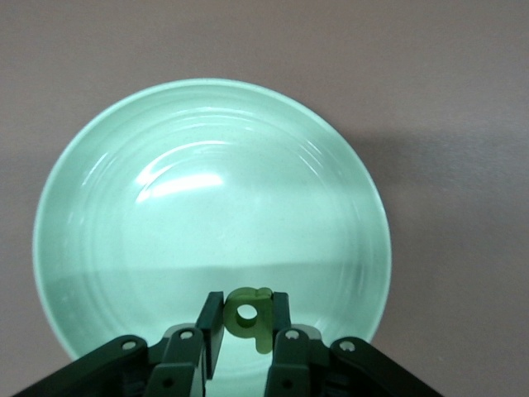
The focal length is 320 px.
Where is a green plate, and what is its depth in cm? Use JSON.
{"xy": [204, 185], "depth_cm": 19.4}
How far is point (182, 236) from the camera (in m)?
0.198
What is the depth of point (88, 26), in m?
0.189
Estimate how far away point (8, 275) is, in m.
0.209
